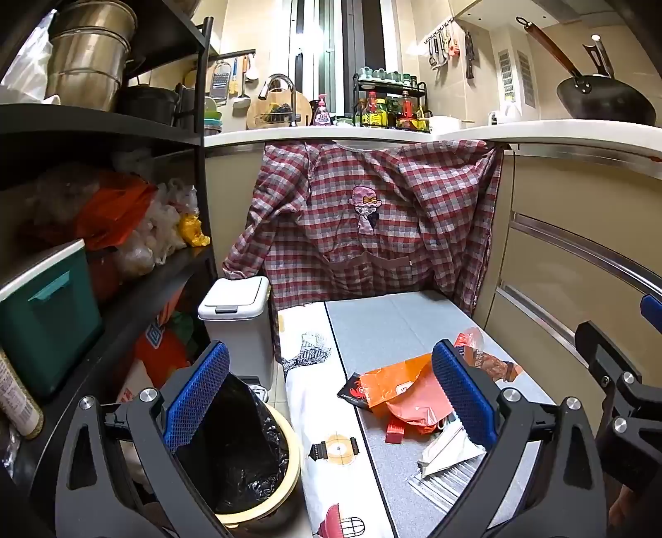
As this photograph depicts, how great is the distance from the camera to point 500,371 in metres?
0.318

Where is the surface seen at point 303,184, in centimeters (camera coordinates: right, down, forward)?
(-9.1, -27.1, 77.4)

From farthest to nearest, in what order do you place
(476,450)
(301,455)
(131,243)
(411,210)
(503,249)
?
1. (411,210)
2. (503,249)
3. (131,243)
4. (301,455)
5. (476,450)

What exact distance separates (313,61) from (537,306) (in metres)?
1.617

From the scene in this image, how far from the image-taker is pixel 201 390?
0.083m

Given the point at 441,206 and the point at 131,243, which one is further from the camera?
the point at 441,206

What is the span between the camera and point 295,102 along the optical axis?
3.394 feet

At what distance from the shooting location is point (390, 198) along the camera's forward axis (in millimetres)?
728

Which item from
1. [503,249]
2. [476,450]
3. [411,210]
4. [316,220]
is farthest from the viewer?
[316,220]

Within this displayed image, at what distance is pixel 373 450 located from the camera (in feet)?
1.025

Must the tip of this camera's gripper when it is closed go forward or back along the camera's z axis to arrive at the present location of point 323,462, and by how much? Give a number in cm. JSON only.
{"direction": "forward", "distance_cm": 16.3}

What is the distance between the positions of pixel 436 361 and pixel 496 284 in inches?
23.36

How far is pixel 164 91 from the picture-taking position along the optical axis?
1.478 ft

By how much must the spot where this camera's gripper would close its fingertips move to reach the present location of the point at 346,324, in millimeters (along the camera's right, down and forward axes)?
(38, 104, 512)

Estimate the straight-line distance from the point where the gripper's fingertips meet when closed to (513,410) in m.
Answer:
0.095

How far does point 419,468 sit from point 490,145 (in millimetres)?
711

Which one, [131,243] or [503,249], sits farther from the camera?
[503,249]

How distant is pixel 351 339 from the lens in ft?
1.912

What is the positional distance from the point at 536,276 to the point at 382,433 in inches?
17.59

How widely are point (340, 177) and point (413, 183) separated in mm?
249

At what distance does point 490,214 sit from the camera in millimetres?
563

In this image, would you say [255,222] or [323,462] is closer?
[323,462]

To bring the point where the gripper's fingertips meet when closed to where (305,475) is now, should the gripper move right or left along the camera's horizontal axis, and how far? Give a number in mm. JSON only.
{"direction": "left", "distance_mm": 39}

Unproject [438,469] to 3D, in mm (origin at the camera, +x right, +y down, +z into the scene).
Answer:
(144, 271, 243)

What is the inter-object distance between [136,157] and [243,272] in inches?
21.76

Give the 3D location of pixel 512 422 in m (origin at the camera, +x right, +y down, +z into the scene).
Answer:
(0.054, 0.045, 0.051)

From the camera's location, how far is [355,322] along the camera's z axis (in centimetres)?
64.6
